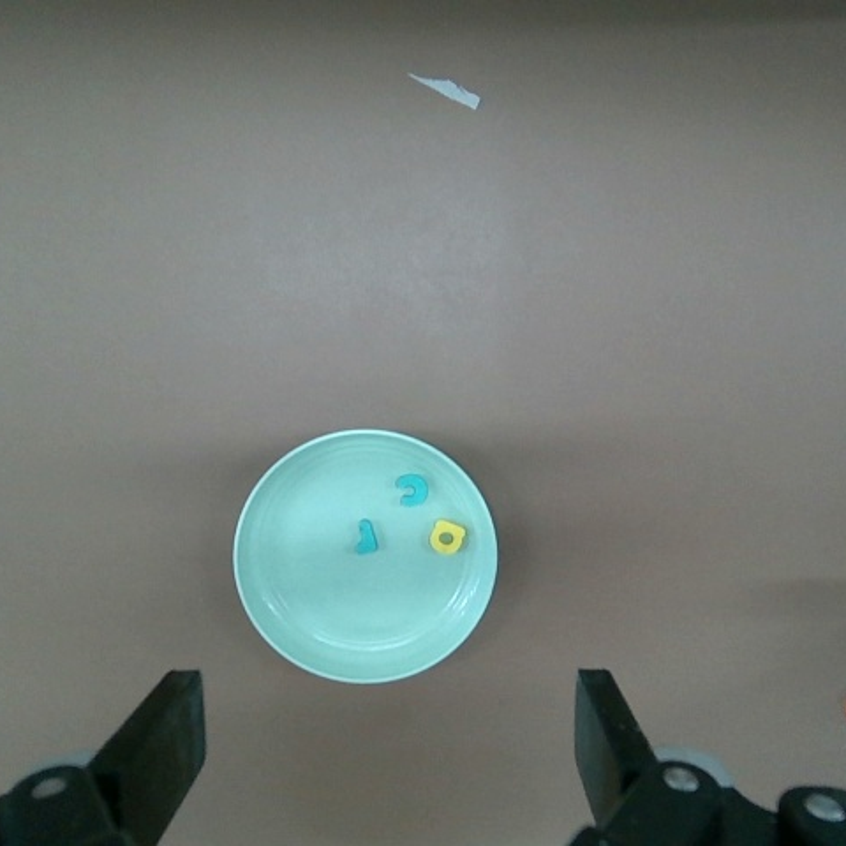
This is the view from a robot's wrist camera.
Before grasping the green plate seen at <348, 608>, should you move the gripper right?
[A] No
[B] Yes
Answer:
A
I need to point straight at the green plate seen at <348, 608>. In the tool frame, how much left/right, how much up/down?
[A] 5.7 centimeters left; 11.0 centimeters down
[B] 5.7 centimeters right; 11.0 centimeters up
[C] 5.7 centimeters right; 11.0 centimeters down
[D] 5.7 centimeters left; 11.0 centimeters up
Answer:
A
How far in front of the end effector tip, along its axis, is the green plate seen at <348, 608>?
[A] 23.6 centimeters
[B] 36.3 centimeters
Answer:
B
